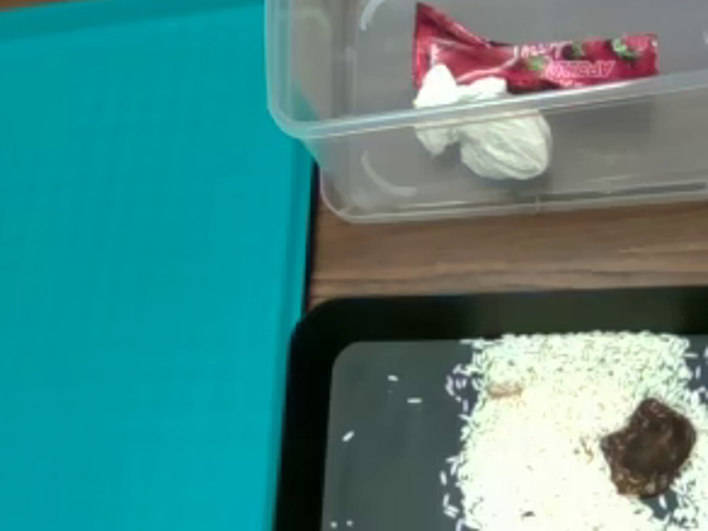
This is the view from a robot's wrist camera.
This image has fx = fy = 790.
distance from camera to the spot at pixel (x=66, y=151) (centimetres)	50.6
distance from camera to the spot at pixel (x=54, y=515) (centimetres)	40.9
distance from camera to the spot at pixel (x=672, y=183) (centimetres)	39.7
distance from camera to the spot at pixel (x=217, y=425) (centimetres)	40.7
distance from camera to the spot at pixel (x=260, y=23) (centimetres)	51.1
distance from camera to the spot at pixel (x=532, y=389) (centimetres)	37.3
